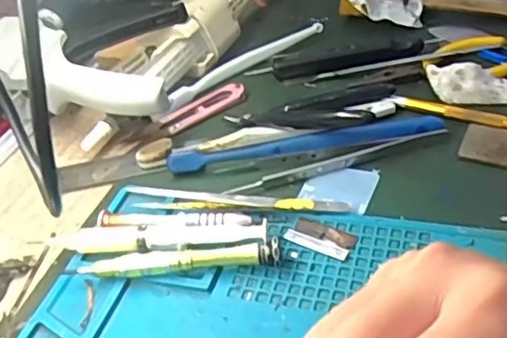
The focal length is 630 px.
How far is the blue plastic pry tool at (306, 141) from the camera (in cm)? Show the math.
Edges: (166, 164), (445, 124)
Real span parallel to the image plane ≈ 19.1 cm
Apparent span = √((445 − 166)² + (164 − 124)²) = 282 px
Depth = focal length × real span / apparent span = 630 × 19.1 / 282 = 42.7 cm
